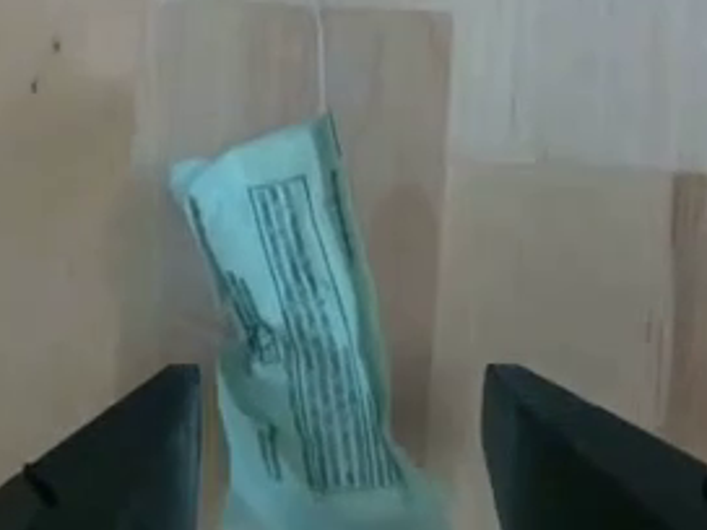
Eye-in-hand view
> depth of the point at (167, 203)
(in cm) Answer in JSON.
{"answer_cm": 11.7}
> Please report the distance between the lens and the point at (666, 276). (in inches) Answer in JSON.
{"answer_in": 4.6}
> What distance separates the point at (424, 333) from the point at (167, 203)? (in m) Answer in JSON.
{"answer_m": 0.040}
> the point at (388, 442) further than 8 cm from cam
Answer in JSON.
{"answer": true}
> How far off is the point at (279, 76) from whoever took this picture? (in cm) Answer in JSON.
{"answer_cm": 11.7}
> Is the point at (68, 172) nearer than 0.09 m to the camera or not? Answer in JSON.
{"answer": false}
